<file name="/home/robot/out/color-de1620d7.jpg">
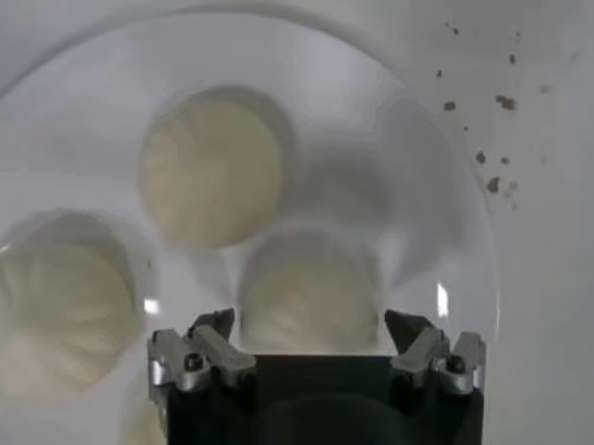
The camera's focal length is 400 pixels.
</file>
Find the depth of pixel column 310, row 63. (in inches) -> 9 in.
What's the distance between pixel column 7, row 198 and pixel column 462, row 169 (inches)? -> 10 in.
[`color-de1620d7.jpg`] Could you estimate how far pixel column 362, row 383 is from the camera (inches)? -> 6 in.
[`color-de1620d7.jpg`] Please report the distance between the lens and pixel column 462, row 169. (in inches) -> 9 in.
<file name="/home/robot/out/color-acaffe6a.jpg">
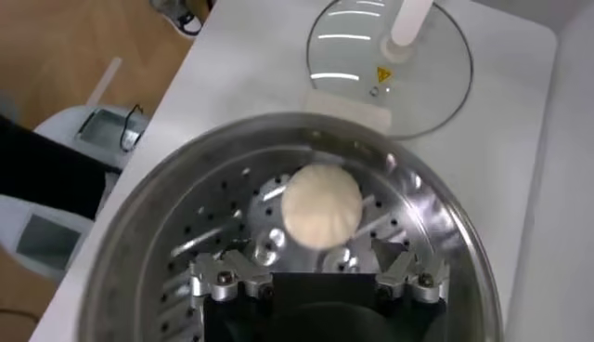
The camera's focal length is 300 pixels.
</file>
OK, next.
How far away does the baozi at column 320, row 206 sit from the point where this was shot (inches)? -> 10 in.
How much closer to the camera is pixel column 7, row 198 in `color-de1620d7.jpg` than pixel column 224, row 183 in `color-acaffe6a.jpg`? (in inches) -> 4 in.
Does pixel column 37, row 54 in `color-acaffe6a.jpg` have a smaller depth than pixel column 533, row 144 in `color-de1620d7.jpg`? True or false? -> False.
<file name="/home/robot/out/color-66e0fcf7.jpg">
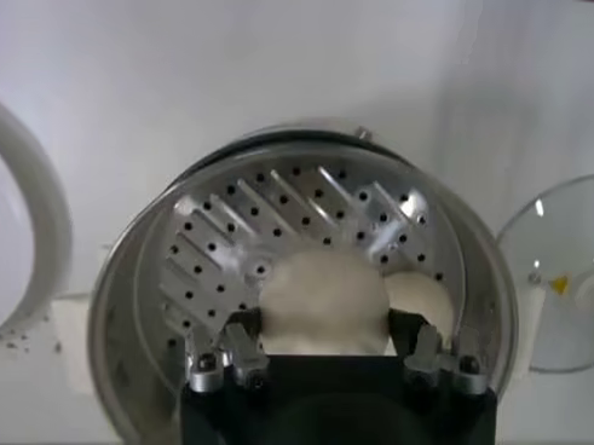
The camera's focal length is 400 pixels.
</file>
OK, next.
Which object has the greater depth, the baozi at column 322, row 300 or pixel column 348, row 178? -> Pixel column 348, row 178.
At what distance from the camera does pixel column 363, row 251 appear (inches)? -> 13 in.
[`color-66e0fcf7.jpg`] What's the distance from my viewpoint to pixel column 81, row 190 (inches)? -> 18 in.
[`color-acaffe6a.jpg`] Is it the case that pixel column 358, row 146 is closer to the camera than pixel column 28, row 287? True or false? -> True.
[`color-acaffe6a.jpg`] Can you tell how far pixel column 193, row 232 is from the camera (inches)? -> 12 in.
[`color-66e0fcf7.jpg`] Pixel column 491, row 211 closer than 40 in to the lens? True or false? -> True.
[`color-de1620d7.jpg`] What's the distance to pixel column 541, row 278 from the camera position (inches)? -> 11 in.
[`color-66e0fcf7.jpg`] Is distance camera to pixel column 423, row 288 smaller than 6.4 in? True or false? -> False.
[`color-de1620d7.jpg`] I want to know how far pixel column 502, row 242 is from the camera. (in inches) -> 11 in.
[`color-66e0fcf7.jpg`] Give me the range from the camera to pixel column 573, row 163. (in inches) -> 19 in.
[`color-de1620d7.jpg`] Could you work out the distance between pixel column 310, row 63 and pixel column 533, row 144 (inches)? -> 7 in.
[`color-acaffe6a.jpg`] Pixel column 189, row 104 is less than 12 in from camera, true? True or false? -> False.
